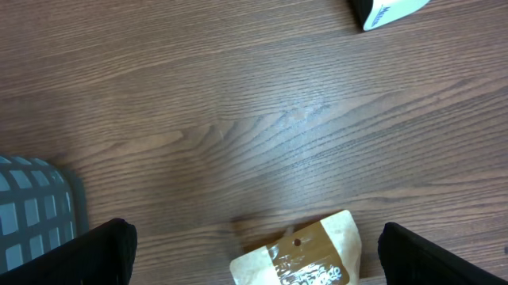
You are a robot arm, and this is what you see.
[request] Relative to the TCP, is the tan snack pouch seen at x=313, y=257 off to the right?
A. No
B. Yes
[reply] B. Yes
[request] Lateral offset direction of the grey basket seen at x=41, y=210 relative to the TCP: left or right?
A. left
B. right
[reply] A. left
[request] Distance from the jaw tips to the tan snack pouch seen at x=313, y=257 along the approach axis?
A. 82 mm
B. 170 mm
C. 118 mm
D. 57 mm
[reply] C. 118 mm
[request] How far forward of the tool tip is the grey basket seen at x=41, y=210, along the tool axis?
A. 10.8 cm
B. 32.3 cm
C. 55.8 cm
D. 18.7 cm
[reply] A. 10.8 cm
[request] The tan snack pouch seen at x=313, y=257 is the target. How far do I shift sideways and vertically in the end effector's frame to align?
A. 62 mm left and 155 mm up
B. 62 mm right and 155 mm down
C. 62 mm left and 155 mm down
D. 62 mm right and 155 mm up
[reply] B. 62 mm right and 155 mm down
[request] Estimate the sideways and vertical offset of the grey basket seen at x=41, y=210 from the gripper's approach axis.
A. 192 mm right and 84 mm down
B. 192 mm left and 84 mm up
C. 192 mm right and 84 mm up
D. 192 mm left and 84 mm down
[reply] D. 192 mm left and 84 mm down
